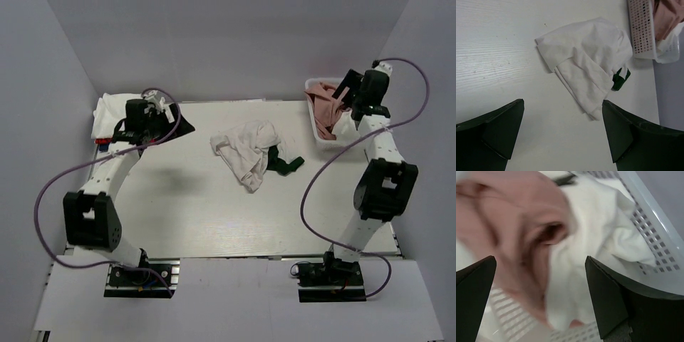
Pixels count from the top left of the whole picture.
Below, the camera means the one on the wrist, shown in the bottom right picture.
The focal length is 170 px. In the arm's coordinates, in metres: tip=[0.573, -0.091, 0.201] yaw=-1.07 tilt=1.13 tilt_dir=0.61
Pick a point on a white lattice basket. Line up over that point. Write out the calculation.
White lattice basket: at (650, 222)
Going straight down, the gripper lands at: (553, 266)
Offset right in the image ≈ 0.125 m
Offset up in the image ≈ 0.059 m
Image right, in the arm's axes = (cos(yaw), sin(yaw)) = (cos(-1.07), sin(-1.07)) = (0.480, -0.877)
Image up, in the arm's axes = (-sin(yaw), cos(yaw)) = (0.877, 0.480)
Move = offset right * image right + offset up * image up = 0.125 * (0.480, -0.877) + 0.059 * (0.877, 0.480) = (0.112, -0.081) m
Goal = tip + move = (0.573, -0.091) + (0.112, -0.081) = (0.685, -0.172) m
Distance to move = sqrt(0.112^2 + (-0.081)^2) = 0.138 m
Lined up to begin with (within 0.02 m)? 0.138 >= 0.02, so no
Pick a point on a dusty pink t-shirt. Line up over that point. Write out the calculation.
Dusty pink t-shirt: at (509, 214)
Going straight down, the gripper lands at: (553, 266)
Offset right in the image ≈ -0.046 m
Offset up in the image ≈ 0.059 m
Image right, in the arm's axes = (cos(yaw), sin(yaw)) = (cos(-1.07), sin(-1.07)) = (0.480, -0.877)
Image up, in the arm's axes = (-sin(yaw), cos(yaw)) = (0.877, 0.480)
Move = offset right * image right + offset up * image up = -0.046 * (0.480, -0.877) + 0.059 * (0.877, 0.480) = (0.030, 0.069) m
Goal = tip + move = (0.573, -0.091) + (0.030, 0.069) = (0.603, -0.022) m
Distance to move = sqrt(0.030^2 + 0.069^2) = 0.075 m
Lined up to begin with (within 0.02 m)? 0.075 >= 0.02, so no
